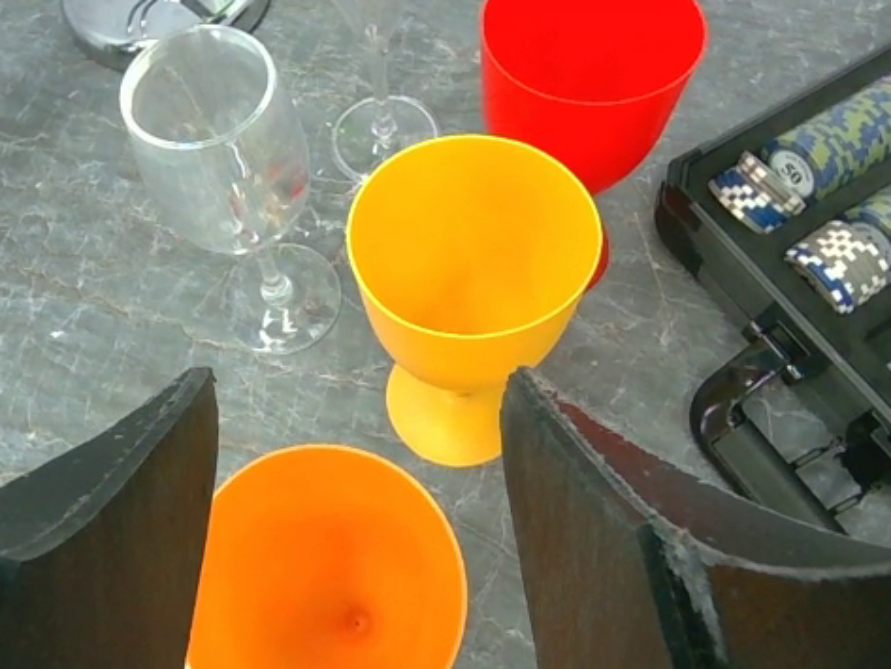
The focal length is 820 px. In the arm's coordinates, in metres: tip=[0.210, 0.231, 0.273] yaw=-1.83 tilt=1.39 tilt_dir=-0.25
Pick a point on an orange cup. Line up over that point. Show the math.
Orange cup: pixel (328, 613)
Going straight down, the gripper lands at: (400, 549)
Offset right in the picture ~ -0.030 m
Offset up in the picture ~ -0.015 m
Picture right, in the arm's axes = (cos(yaw), sin(yaw)) = (cos(-1.83), sin(-1.83)) = (-0.256, -0.967)
Picture up, in the arm's axes = (-sin(yaw), cos(yaw)) = (0.967, -0.256)
Move = offset right * picture right + offset up * picture up = -0.030 * (-0.256, -0.967) + (-0.015) * (0.967, -0.256) = (-0.007, 0.033) m
New position = tip + move = (0.210, 0.231) + (-0.007, 0.033) = (0.203, 0.264) m
Length of the move = sqrt((-0.007)**2 + 0.033**2) = 0.034 m
Already lined up (within 0.02 m)? 0.034 >= 0.02, so no
